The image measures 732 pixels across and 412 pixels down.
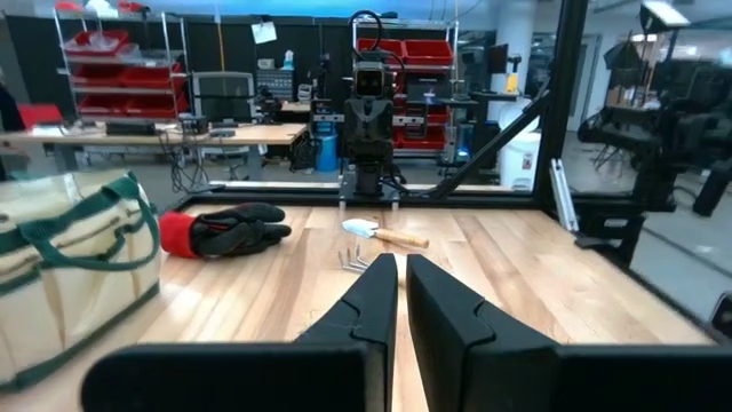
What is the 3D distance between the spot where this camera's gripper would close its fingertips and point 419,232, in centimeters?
54.2

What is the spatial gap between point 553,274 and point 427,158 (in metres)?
4.512

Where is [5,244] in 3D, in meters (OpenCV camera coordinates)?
(-0.262, 0.025, 0.264)

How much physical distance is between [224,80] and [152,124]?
1194mm

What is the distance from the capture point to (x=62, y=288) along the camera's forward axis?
0.314 m

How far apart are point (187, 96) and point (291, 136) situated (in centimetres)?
338.3

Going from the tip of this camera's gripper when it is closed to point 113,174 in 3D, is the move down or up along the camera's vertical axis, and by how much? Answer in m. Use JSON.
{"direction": "up", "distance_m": 0.057}

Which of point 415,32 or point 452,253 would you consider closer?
point 452,253

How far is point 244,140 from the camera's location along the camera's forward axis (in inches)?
79.70

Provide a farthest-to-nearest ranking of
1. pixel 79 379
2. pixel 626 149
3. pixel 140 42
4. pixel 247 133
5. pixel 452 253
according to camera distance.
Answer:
pixel 140 42, pixel 247 133, pixel 626 149, pixel 452 253, pixel 79 379

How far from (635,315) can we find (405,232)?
0.340 meters

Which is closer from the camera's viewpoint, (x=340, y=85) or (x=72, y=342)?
(x=72, y=342)

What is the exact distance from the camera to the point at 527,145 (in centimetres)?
365.2

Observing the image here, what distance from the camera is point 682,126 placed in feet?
2.270

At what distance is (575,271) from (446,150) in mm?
4378

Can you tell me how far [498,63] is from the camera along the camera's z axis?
399.0 cm

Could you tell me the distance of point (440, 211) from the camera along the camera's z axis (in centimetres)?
75.4

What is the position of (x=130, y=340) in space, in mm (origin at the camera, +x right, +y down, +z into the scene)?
(-237, 130, 365)

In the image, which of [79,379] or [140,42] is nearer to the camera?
[79,379]

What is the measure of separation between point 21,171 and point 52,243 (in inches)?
126.54

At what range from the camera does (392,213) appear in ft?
2.428

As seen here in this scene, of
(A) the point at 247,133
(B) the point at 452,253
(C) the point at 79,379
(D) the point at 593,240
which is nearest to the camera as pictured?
(C) the point at 79,379

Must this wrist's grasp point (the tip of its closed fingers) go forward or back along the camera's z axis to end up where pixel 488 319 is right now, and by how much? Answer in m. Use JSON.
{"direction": "back", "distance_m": 0.044}

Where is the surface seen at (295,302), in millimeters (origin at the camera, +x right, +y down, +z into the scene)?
(-86, 109, 435)

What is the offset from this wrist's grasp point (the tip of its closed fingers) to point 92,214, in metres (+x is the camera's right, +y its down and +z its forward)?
(-0.260, -0.015, 0.221)

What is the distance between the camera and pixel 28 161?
8.817ft

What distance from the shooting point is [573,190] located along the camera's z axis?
0.848 meters
